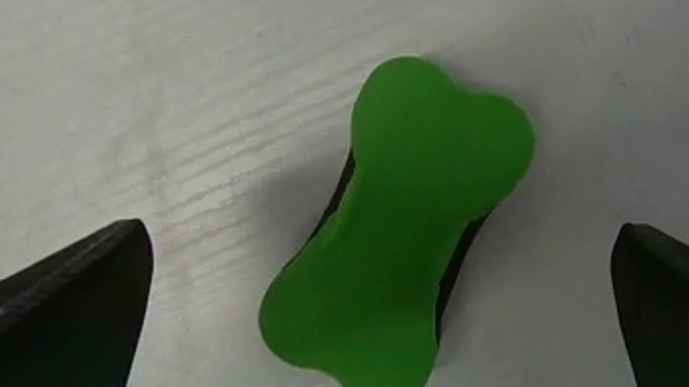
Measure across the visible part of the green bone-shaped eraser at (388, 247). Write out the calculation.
Real size ≈ 6.8 cm
Edge pixels: (328, 374), (465, 86)
Apparent size = √((465 - 328)² + (374 - 86)²) = 319 px
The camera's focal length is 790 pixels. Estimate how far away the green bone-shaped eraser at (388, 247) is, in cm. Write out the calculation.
Distance from the camera = focal length · real size / apparent size = 790 · 6.8 / 319 = 16.8 cm
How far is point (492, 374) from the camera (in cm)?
18.2
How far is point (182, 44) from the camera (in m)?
0.191
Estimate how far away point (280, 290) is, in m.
0.169
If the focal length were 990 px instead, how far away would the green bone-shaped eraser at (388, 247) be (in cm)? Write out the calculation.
Distance from the camera = focal length · real size / apparent size = 990 · 6.8 / 319 = 21.1 cm
